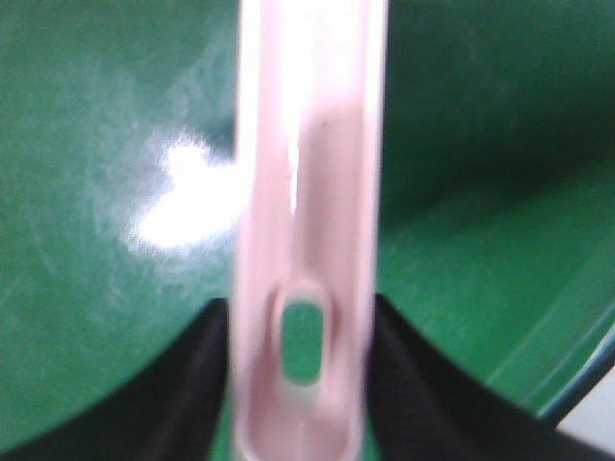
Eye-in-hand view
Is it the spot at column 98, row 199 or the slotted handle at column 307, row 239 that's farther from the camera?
spot at column 98, row 199
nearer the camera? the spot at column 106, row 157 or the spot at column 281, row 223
spot at column 281, row 223
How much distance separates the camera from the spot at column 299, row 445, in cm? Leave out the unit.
11.5
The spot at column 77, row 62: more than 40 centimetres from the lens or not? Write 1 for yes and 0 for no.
0
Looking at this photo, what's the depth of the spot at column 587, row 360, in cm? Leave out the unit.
20.4
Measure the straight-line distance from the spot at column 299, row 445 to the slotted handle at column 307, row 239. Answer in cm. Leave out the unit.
5.0
